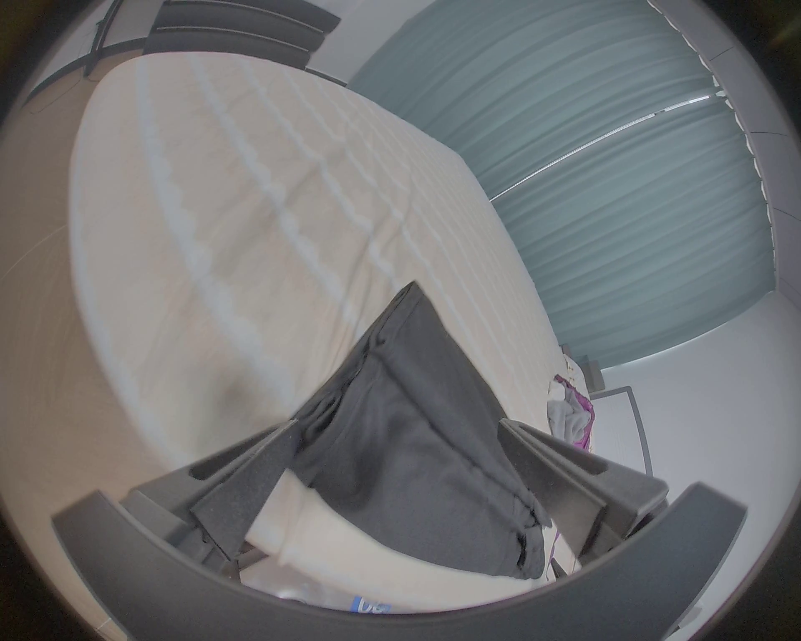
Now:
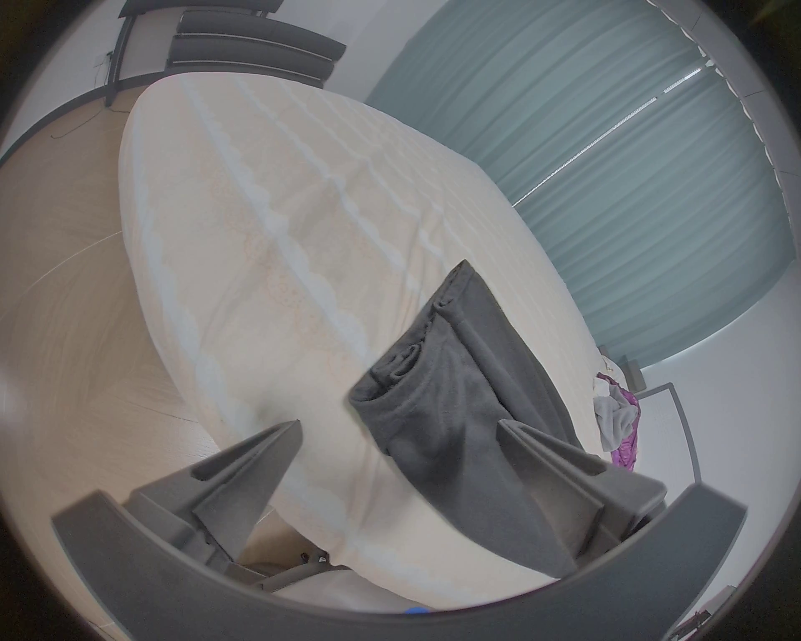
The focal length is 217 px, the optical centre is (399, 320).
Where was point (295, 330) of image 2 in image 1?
[220, 381]
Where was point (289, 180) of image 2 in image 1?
[221, 198]
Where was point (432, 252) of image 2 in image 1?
[381, 270]
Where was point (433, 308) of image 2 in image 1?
[368, 343]
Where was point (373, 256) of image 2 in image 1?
[307, 286]
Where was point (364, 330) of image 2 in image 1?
[290, 374]
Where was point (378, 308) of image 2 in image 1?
[306, 348]
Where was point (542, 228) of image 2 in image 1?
[519, 225]
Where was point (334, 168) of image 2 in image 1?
[278, 176]
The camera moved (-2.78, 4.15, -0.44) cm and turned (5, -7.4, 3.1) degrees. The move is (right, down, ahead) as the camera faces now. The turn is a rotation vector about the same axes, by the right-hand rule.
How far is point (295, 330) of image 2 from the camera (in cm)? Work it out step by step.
In image 1: (220, 381)
Lens distortion: too large to triangulate
Depth ≈ 10.8 cm
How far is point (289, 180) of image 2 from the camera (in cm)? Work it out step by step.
In image 1: (221, 198)
Lens distortion: too large to triangulate
Depth ≈ 14.2 cm
